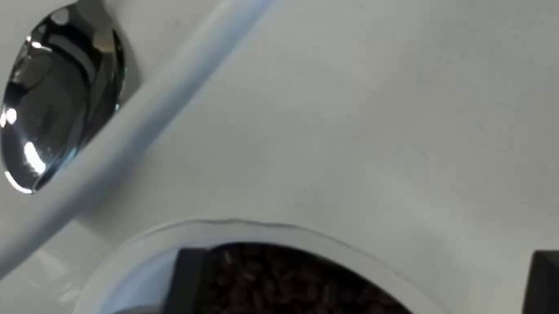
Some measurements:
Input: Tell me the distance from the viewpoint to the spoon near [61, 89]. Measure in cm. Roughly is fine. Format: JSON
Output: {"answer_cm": 22}
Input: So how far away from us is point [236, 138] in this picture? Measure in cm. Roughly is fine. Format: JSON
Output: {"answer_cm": 22}
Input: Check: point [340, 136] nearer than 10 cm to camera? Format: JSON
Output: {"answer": false}
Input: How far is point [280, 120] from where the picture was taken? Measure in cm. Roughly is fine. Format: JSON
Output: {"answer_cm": 22}
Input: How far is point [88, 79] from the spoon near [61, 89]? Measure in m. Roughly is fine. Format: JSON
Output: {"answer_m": 0.01}
